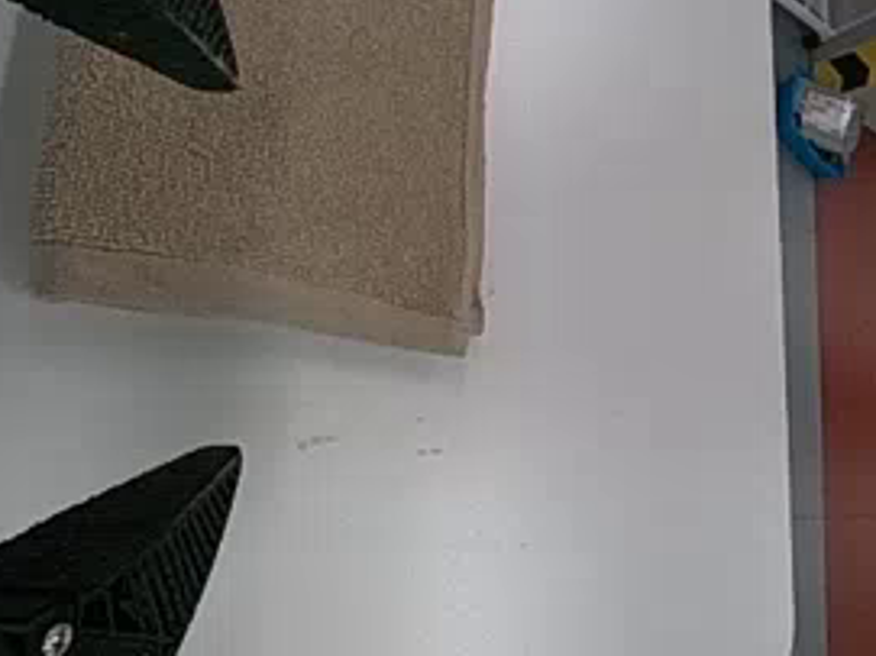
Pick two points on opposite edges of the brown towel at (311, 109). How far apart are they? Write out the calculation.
Actual span: about 16.4 cm
Edge pixels: (55, 99), (484, 117)
Apparent span = sqrt((484 - 55)^2 + (117 - 99)^2) = 429 px
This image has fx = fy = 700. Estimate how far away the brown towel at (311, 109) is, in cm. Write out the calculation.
Distance from the camera = focal length * actual span / apparent span = 700 * 16.4 / 429 = 26.8 cm
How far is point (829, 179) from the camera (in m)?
2.274
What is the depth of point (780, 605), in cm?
42.3
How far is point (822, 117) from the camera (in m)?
2.065
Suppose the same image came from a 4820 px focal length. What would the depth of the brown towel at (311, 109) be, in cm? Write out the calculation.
Distance from the camera = focal length * actual span / apparent span = 4820 * 16.4 / 429 = 184.3 cm
